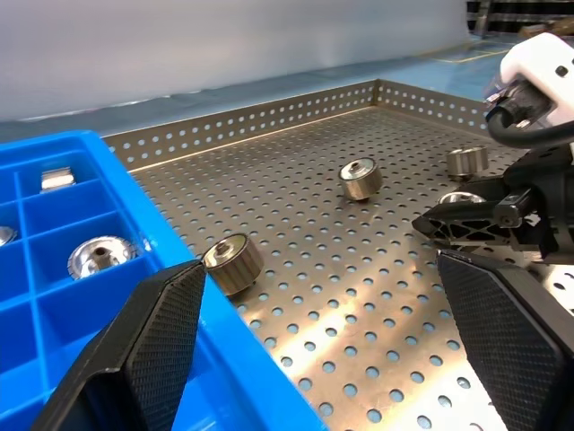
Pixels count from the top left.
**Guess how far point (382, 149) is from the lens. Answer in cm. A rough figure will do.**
40 centimetres

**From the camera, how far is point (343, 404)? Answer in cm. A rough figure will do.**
17 centimetres

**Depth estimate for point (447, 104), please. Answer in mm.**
455 millimetres

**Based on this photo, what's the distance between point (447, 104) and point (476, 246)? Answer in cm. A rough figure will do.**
27 centimetres

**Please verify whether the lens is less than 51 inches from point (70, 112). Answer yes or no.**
yes

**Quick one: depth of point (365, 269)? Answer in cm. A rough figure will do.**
24 centimetres

